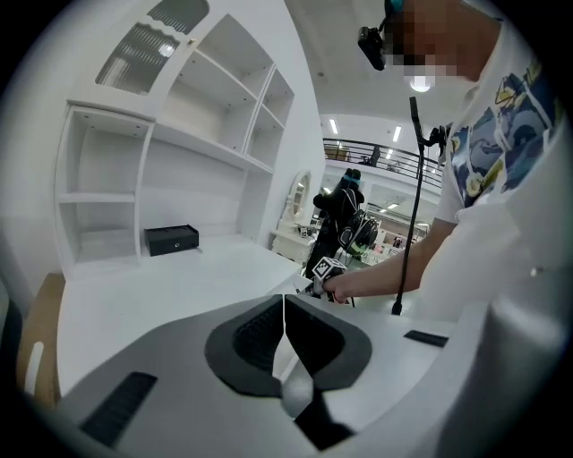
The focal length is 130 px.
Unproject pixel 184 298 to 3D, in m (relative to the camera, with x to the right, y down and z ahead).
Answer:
(-0.299, 0.202, 0.322)

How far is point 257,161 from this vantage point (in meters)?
0.677

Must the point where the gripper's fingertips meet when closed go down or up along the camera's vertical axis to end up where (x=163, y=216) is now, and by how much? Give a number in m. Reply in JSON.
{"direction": "up", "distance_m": 0.124}

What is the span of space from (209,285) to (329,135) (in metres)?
4.968

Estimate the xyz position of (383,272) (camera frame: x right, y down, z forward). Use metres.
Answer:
(0.248, 0.107, 0.292)

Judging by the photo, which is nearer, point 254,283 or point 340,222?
point 254,283

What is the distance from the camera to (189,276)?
41.3cm

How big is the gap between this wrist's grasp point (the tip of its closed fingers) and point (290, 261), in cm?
70.6

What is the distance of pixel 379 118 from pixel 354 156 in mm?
1600

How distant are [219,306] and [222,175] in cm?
73.2

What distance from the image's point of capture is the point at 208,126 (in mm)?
553

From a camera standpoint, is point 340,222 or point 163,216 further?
point 340,222

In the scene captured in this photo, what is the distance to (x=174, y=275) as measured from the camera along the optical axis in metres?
0.384

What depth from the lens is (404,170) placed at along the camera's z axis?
2.784 meters

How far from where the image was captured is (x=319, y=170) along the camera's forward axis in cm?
213.2

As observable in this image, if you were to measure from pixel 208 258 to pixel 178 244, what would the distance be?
5.90 inches

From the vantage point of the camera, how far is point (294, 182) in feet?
4.847

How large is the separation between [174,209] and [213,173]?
11.87 inches

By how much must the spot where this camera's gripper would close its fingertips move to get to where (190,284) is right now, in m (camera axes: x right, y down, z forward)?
(-0.327, 0.130, 0.270)

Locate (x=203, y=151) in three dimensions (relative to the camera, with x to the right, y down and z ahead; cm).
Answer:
(-41.2, -39.6, 56.2)

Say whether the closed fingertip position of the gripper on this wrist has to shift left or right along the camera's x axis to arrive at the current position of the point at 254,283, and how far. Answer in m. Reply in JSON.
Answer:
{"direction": "left", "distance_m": 0.132}

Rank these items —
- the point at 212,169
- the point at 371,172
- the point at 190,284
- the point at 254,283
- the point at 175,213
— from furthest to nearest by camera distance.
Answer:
the point at 371,172 > the point at 212,169 > the point at 175,213 > the point at 254,283 > the point at 190,284

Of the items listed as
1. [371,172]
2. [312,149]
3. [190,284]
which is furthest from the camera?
[371,172]

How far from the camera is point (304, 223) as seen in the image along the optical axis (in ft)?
6.947

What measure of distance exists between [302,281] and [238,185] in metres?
0.765

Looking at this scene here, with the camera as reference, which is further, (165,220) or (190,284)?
(165,220)

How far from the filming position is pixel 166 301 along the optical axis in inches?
11.12
